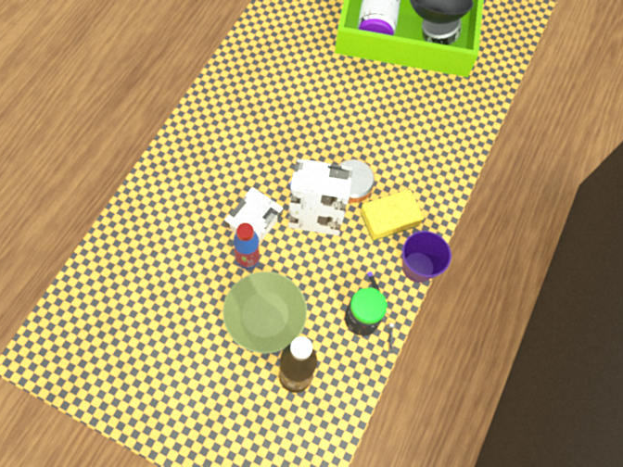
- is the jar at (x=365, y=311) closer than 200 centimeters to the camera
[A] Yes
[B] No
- [A]
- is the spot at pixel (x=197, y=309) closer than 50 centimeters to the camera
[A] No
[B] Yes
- [A]
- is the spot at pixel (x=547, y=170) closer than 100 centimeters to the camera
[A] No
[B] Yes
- [A]
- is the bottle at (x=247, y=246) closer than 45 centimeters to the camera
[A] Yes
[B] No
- [B]
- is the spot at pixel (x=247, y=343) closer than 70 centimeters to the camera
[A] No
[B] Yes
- [A]
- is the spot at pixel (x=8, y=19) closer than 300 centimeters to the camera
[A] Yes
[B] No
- [A]
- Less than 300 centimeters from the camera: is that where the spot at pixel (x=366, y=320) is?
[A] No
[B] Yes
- [B]
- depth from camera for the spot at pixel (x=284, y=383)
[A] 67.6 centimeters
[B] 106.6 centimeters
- [B]
